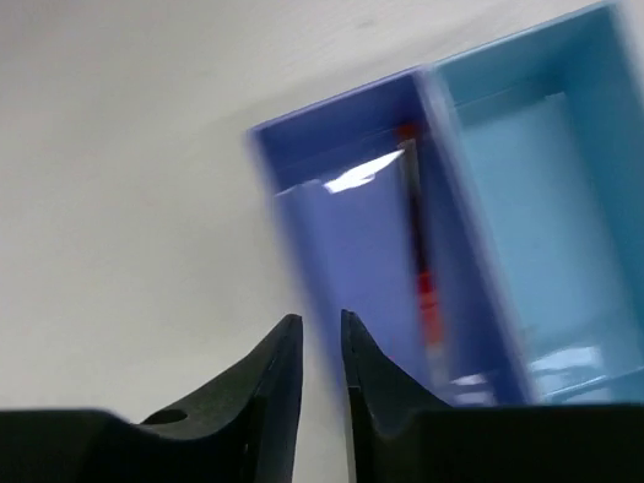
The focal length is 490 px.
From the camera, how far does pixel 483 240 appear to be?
246 millimetres

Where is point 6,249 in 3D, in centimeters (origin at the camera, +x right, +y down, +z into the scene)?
(-18.5, 0.5, 28.8)

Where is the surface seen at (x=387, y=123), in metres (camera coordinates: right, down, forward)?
(0.032, -0.058, 0.241)

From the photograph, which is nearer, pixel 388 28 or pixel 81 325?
pixel 388 28

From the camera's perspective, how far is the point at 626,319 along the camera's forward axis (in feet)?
0.77

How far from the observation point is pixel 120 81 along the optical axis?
0.28 meters

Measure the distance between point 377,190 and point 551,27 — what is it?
107 millimetres

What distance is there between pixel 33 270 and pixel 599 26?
1.016 feet

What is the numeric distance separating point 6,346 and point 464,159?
28.0 cm

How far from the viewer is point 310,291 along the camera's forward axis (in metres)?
0.26

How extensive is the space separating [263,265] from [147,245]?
6.7cm

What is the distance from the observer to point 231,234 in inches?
10.58

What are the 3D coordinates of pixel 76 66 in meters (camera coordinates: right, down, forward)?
(-0.141, -0.100, 0.285)

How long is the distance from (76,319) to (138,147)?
105mm

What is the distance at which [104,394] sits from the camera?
0.908ft

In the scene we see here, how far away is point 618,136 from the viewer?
0.662ft

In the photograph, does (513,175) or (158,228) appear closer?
(513,175)

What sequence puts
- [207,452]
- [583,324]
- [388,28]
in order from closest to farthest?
1. [207,452]
2. [583,324]
3. [388,28]

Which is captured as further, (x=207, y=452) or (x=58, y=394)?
(x=58, y=394)

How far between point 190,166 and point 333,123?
9.8cm

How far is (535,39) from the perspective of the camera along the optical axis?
190 millimetres

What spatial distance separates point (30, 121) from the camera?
288 mm

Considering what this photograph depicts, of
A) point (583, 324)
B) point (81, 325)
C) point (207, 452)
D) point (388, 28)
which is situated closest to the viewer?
point (207, 452)
